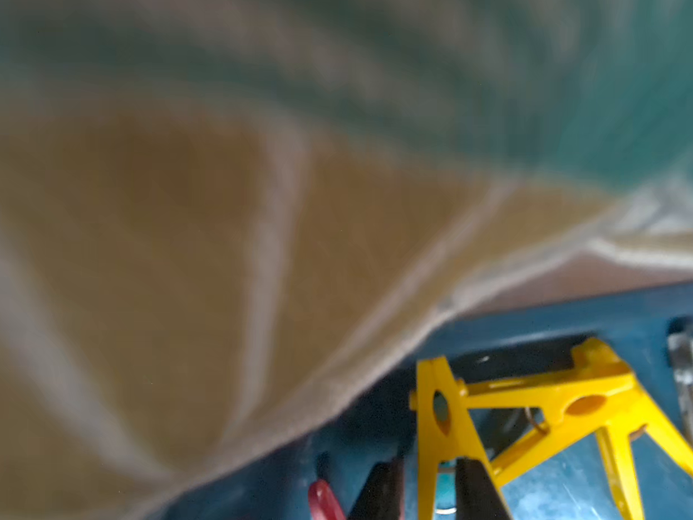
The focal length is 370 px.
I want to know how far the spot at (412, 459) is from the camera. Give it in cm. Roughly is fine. 12 centimetres.
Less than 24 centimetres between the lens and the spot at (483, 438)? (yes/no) Yes.
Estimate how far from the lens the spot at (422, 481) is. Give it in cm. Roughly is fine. 11 centimetres.
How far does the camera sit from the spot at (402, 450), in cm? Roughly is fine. 13 centimetres.
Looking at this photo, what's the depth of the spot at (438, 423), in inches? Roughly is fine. 4 inches.
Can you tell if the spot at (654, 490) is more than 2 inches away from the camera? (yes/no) Yes.
